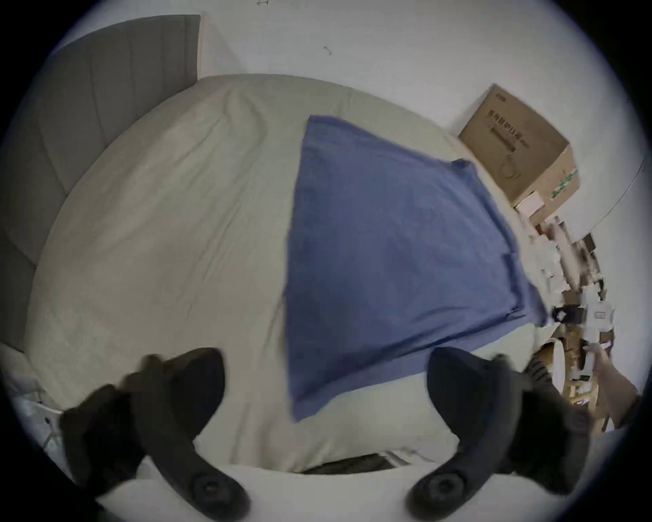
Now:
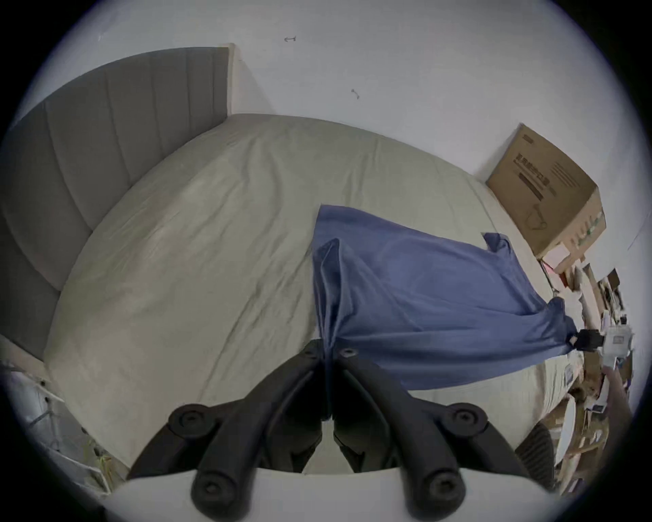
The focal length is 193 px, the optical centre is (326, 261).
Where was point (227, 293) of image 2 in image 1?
[219, 197]
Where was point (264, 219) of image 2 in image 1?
[252, 140]
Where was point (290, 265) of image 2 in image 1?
[283, 171]
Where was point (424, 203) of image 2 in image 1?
[401, 138]
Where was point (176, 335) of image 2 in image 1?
[163, 246]
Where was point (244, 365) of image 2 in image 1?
[243, 260]
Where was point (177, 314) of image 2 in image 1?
[164, 225]
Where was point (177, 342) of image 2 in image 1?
[164, 253]
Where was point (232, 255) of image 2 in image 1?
[222, 168]
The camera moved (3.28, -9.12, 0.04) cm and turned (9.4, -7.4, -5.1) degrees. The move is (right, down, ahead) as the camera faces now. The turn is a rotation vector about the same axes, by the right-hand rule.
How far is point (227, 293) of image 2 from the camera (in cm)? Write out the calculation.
Same point in image 1: (219, 197)
Lens distortion: too large to triangulate
Depth by eye ≈ 22.1 cm
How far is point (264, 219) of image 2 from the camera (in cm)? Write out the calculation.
Same point in image 1: (252, 140)
Lens distortion: too large to triangulate
Depth by eye ≈ 30.3 cm
